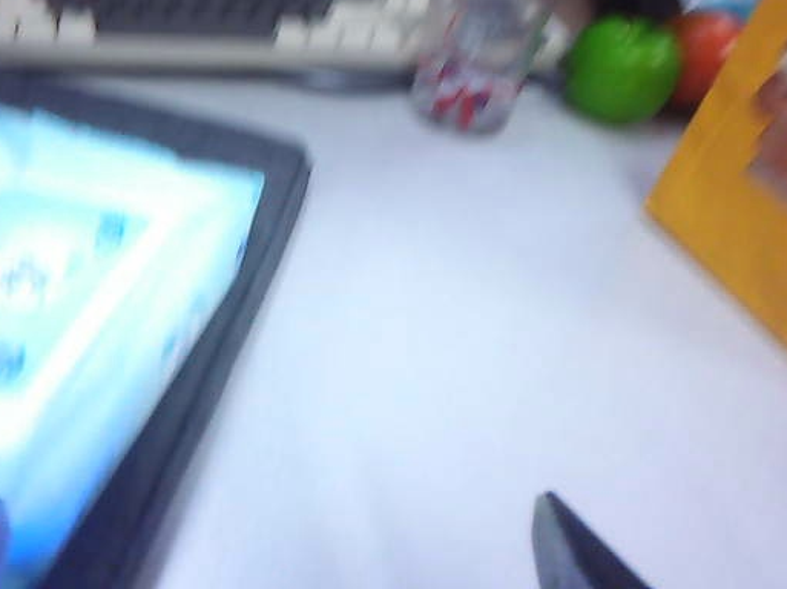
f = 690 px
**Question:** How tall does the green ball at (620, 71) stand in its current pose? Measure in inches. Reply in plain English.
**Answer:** Its top is 2.6 inches up.

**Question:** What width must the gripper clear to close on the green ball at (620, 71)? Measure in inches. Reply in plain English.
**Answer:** Something like 3.1 inches.

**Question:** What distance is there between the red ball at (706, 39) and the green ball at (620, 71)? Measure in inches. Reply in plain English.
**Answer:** I get 3.3 inches.

